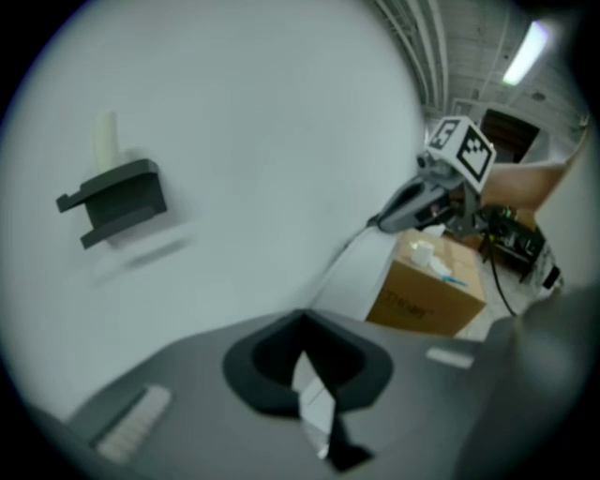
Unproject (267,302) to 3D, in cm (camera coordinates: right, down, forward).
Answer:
(-13.2, 24.2, 52.2)

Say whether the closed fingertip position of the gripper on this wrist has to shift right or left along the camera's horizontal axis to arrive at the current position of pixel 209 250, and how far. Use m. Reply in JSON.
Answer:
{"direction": "left", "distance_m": 0.234}

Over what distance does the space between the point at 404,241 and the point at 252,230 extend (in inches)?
35.46

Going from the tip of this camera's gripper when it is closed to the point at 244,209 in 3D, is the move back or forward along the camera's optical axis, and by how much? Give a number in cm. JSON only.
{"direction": "forward", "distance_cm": 23.3}

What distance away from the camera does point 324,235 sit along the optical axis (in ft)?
2.099

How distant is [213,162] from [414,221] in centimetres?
38.3

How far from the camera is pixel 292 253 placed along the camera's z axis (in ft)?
1.739

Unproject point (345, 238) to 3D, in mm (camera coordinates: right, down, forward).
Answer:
(258, -13, 803)

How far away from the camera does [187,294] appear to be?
11.73 inches

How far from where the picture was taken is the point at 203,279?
32.1 cm

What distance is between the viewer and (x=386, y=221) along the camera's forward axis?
0.599 ft

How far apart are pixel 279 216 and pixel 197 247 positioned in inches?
9.65

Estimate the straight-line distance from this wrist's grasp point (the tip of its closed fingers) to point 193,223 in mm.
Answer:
306

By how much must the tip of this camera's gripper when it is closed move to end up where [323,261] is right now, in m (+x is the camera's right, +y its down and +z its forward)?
(0.108, 0.051, 0.604)

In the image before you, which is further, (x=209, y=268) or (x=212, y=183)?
(x=209, y=268)

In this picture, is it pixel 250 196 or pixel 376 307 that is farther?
pixel 376 307

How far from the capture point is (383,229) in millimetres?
190

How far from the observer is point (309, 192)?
0.484m

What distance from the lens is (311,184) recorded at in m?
0.477

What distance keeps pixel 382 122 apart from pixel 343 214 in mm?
736

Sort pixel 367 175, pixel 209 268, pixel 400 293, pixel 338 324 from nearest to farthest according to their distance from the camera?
1. pixel 338 324
2. pixel 209 268
3. pixel 400 293
4. pixel 367 175

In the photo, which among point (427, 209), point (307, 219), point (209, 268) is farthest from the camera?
point (307, 219)

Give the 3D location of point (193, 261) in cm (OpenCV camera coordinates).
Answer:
(-25.8, 4.9, 29.0)

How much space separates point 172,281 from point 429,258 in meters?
1.013

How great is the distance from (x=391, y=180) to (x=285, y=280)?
1303 mm

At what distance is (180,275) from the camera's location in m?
0.274

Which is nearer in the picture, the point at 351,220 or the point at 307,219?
the point at 307,219
